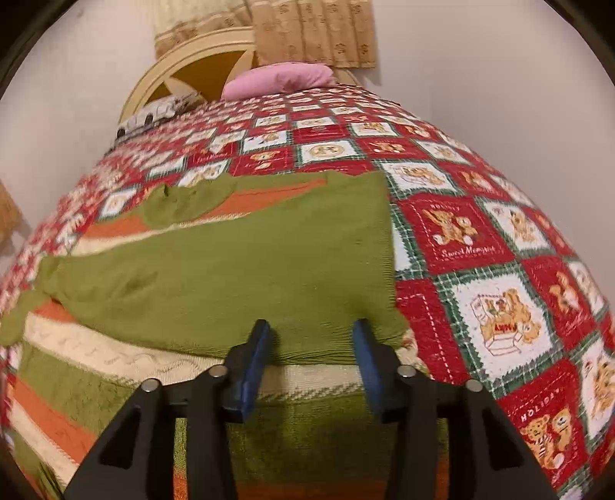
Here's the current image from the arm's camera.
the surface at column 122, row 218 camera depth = 255mm
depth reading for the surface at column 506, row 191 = 237mm
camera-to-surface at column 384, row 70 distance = 1193mm
